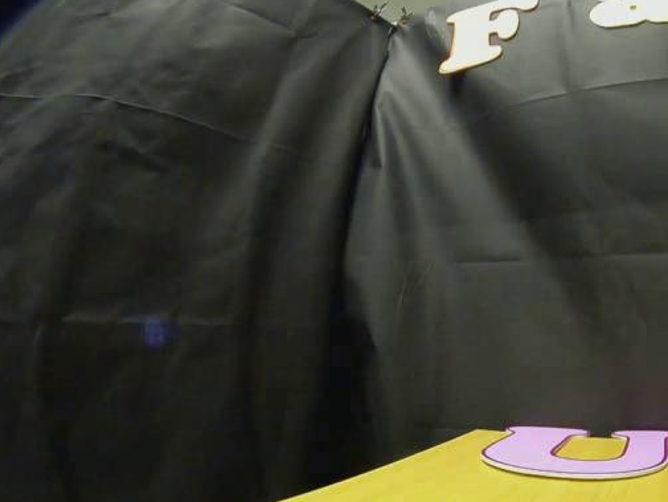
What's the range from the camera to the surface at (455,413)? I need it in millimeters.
The surface at (455,413) sits about 787mm away.

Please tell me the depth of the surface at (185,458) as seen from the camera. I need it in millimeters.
The depth is 606mm.

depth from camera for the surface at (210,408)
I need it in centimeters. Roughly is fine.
The surface at (210,408) sits about 66cm away.

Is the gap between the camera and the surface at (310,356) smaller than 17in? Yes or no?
No.

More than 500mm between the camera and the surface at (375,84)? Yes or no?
Yes.

